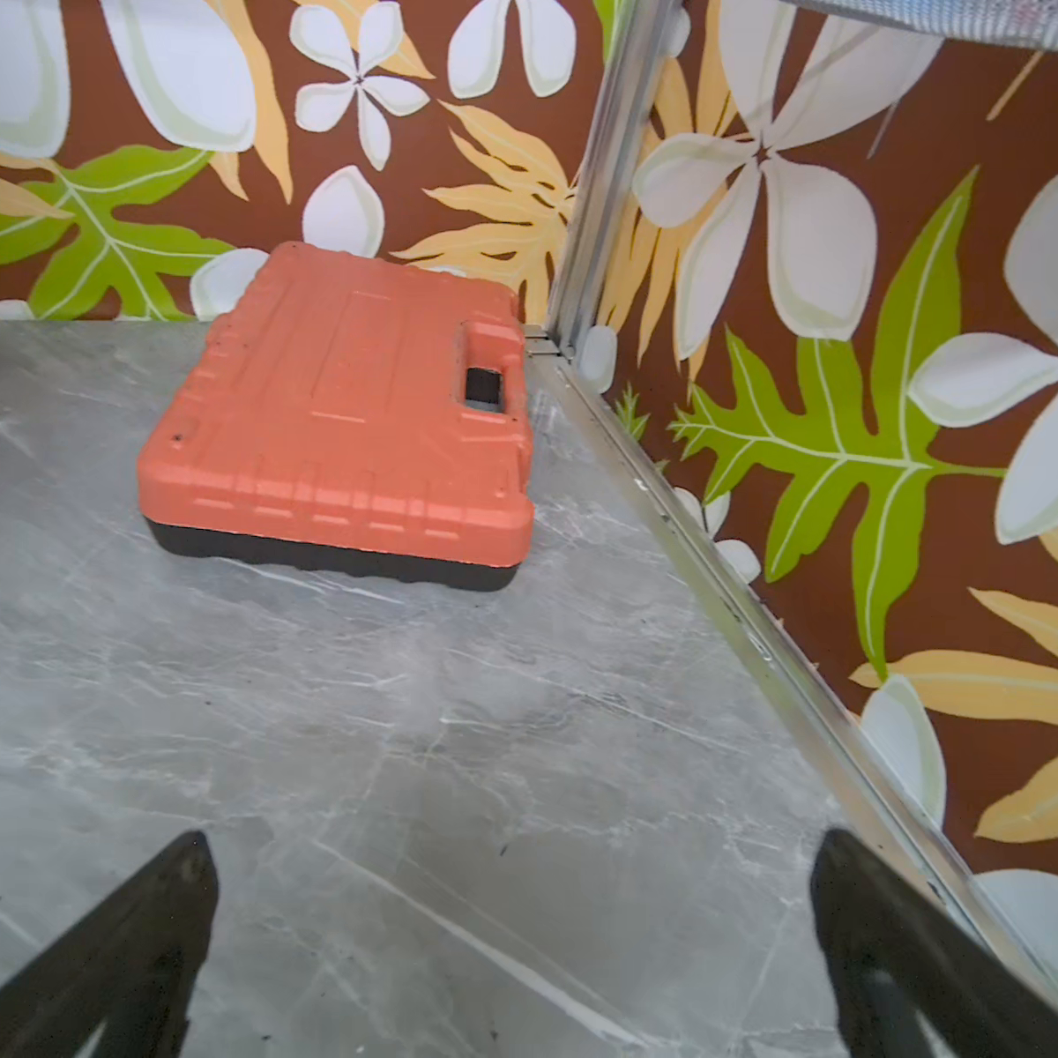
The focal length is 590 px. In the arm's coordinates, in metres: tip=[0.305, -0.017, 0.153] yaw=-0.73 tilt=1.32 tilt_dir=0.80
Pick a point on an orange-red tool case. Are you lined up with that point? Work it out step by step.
Orange-red tool case: pixel (339, 428)
Going straight down, the gripper lands: below the picture
Offset right in the picture ≈ -0.077 m
Offset up in the picture ≈ 0.225 m
Picture right, in the arm's axes = (cos(yaw), sin(yaw)) = (cos(-0.73), sin(-0.73)) = (0.745, -0.667)
Picture up, in the arm's axes = (-sin(yaw), cos(yaw)) = (0.667, 0.745)
Move = offset right × picture right + offset up × picture up = -0.077 × (0.745, -0.667) + 0.225 × (0.667, 0.745) = (0.093, 0.219) m
Goal = tip + move = (0.305, -0.017) + (0.093, 0.219) = (0.398, 0.202) m
Distance to move = √(0.093² + 0.219²) = 0.238 m
Lined up (within 0.02 m)? 0.238 ≥ 0.02, so no
